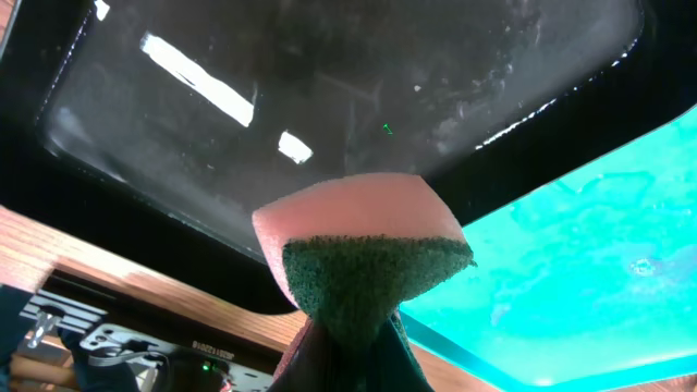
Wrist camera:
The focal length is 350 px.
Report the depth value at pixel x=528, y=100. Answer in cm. around 17.1cm
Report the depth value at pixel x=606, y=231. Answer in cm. around 24.0cm
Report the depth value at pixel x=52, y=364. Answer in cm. around 116.1cm
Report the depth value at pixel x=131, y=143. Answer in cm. around 19.0cm
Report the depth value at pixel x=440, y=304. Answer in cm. around 31.3cm
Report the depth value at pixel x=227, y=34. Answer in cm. around 15.0cm
